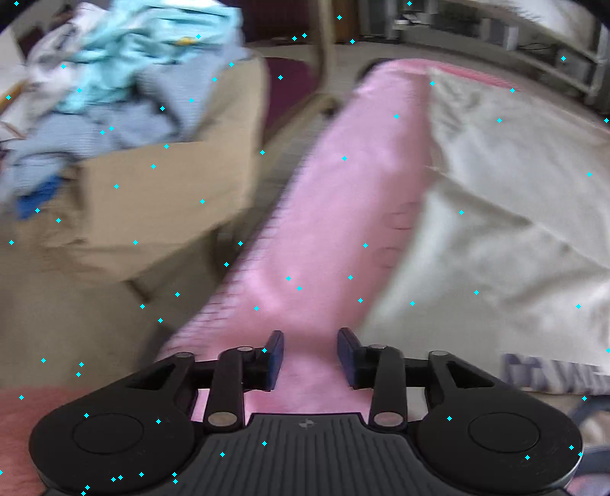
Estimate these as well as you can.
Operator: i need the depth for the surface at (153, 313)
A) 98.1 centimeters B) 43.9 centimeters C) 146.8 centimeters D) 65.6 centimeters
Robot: D) 65.6 centimeters
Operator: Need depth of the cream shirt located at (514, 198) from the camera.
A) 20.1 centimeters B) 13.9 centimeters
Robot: A) 20.1 centimeters
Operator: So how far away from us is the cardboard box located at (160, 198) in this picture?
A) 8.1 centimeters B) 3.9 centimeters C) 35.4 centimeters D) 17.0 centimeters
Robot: D) 17.0 centimeters
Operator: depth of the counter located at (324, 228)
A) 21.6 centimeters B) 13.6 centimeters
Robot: A) 21.6 centimeters
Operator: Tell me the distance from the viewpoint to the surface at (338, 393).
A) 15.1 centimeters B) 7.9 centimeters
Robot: A) 15.1 centimeters
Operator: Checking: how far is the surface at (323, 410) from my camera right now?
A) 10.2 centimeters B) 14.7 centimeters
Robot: B) 14.7 centimeters
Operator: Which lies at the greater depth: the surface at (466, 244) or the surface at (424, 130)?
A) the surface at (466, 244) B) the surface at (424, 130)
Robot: B) the surface at (424, 130)
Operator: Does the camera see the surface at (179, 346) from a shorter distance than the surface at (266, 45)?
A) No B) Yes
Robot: B) Yes
